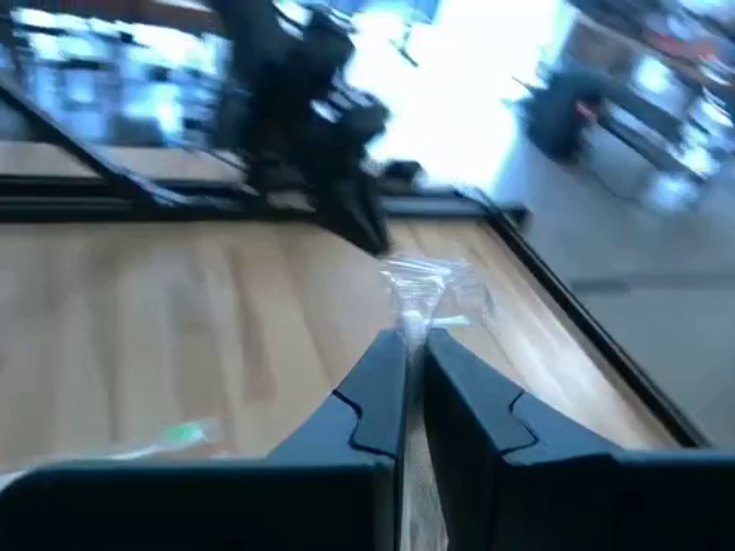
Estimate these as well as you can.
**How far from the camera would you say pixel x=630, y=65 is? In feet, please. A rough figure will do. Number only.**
11

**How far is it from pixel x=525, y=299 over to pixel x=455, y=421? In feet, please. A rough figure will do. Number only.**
2

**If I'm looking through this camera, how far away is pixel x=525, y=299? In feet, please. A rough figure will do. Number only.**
2

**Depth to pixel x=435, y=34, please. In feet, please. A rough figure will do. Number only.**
14

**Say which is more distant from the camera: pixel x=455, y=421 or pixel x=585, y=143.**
pixel x=585, y=143

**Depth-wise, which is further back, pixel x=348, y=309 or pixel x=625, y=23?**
pixel x=625, y=23

